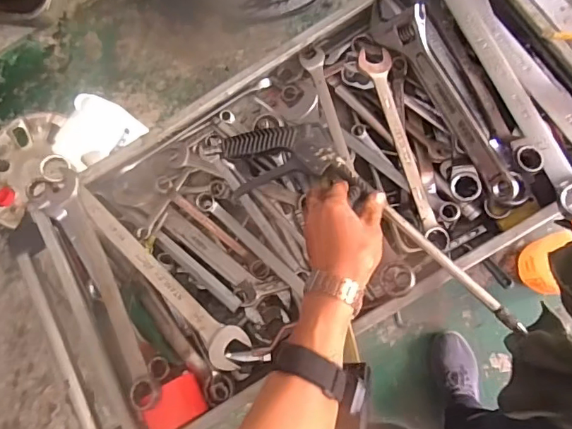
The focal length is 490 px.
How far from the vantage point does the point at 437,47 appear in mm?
559

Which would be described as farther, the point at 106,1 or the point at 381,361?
the point at 106,1

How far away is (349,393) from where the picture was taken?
0.415m

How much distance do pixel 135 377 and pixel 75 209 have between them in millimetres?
213

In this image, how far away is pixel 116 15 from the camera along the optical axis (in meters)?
1.507

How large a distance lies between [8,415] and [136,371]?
104.5 cm

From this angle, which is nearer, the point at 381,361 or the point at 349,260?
the point at 349,260

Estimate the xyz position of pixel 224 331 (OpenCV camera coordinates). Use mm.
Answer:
(-70, 134, 566)

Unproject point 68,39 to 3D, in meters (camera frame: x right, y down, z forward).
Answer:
(-0.675, -0.543, 1.503)

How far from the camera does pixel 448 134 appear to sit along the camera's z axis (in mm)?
546

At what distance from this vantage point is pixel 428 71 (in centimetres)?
56.2

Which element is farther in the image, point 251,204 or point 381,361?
point 381,361

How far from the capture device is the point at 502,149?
1.702 feet

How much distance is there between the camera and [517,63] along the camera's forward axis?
1.739ft

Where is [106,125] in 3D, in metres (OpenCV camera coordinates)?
(-0.430, -0.213, 1.166)

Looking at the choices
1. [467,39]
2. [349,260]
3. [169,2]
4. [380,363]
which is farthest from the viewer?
[169,2]

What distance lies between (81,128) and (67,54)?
484mm

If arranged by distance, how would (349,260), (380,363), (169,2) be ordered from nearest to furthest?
(349,260) < (380,363) < (169,2)

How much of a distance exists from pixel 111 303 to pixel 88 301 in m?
0.030

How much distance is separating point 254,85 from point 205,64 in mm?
892

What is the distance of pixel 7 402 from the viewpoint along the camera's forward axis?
133.5 cm

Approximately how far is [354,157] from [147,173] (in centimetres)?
26.5

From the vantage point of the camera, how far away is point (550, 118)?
513mm
